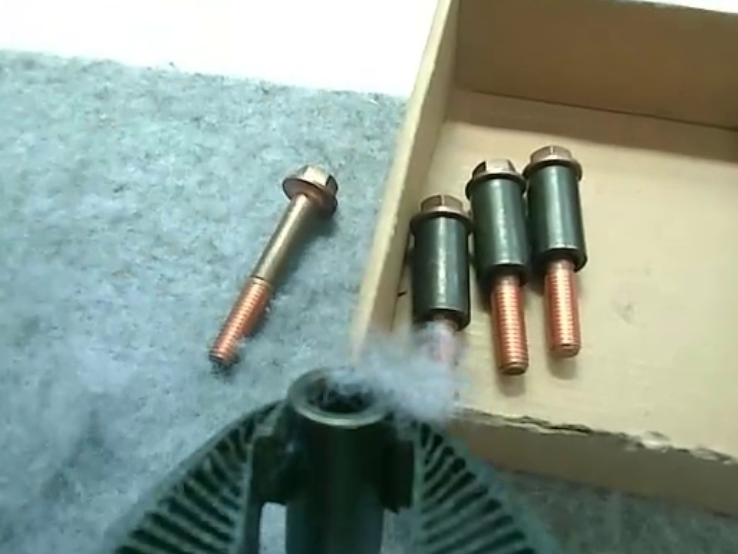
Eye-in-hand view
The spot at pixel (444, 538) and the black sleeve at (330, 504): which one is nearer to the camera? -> That would be the spot at pixel (444, 538).
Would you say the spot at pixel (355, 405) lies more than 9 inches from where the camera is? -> Nope
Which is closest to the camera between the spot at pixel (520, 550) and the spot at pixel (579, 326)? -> The closer one is the spot at pixel (520, 550).
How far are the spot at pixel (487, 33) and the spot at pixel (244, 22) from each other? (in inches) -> That's roughly 4.4 inches.
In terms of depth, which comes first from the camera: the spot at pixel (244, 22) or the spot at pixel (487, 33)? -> The spot at pixel (487, 33), by the look of it.
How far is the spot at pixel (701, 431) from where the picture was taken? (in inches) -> About 7.4 inches.
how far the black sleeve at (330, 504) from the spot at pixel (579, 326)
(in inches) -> Best guess: 4.5 inches.
